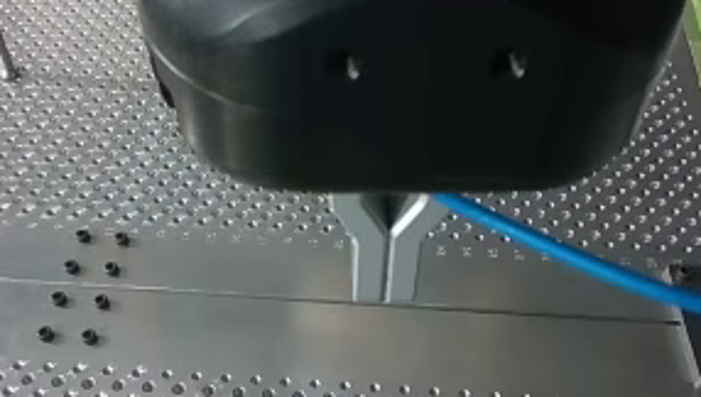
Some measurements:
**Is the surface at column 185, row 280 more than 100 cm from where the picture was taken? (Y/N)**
N.

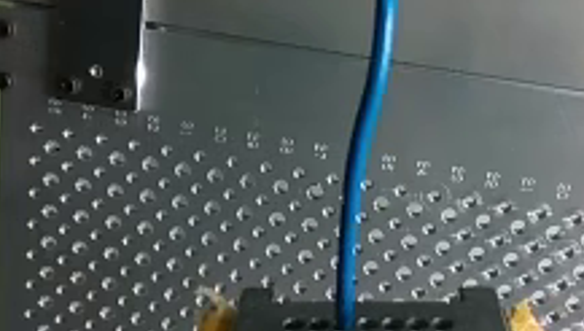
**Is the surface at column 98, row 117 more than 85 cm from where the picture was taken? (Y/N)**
N.

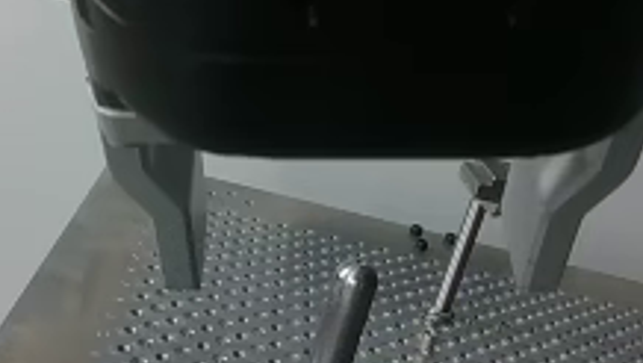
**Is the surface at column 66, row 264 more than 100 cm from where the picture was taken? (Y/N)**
N.

